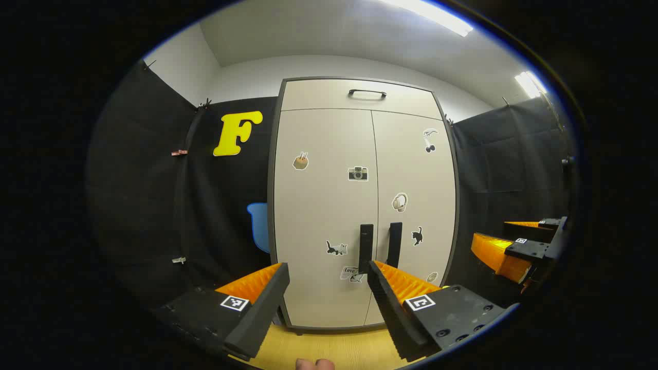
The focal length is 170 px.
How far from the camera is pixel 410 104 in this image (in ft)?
1.425

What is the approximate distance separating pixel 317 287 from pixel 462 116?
67.73 inches

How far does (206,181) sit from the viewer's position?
0.710 meters

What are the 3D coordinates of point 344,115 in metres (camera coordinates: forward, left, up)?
(0.422, -0.034, 0.230)

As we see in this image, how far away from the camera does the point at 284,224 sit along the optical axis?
0.390 m

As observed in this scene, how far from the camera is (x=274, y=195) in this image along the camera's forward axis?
39.3cm

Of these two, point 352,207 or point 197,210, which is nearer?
point 352,207

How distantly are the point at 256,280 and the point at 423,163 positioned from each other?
0.477 m

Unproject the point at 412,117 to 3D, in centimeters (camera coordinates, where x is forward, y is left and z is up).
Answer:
(42.8, -24.4, 24.6)

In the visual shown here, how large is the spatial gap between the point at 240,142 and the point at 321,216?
0.711 metres

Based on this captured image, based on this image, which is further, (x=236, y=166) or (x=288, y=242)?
(x=236, y=166)

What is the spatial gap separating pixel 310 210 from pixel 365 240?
0.155 meters

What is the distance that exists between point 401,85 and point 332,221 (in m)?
0.567

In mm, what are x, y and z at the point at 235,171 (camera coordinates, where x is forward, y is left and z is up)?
(769, 510, 99)

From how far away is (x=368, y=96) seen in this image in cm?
43.1

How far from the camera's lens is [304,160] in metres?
0.405

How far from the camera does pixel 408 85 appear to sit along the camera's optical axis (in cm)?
44.8

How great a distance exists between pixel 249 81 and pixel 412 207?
1258 mm

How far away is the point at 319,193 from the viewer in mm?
401

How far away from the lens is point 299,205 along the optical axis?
397 millimetres

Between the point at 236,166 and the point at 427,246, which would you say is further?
the point at 236,166
